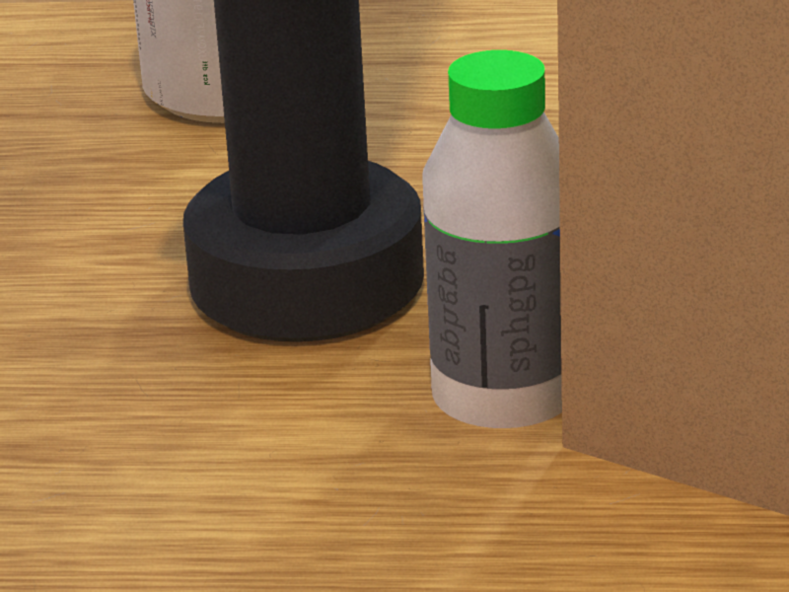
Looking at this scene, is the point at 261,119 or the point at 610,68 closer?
the point at 610,68

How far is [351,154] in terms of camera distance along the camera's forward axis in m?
0.810

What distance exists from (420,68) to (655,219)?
334mm

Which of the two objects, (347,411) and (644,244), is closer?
(644,244)

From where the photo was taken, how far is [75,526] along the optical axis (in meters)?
0.730

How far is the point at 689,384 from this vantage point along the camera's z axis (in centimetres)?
71.6

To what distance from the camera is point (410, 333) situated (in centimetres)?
82.2

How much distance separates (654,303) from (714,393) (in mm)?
33

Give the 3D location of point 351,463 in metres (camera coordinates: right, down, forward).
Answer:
(-0.014, 0.053, 0.753)

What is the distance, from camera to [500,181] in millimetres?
726

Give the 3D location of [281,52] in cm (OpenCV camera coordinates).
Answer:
(-3.7, -8.0, 78.1)

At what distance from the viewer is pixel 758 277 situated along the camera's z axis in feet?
2.244

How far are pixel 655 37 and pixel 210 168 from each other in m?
0.311

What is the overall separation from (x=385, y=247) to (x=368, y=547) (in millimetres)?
135

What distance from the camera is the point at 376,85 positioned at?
1.001 metres

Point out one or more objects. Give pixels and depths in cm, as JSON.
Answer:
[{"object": "bottle", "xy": [494, 246], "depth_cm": 73.3}]

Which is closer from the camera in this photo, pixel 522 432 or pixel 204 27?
pixel 522 432

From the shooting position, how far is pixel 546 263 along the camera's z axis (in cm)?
74.1
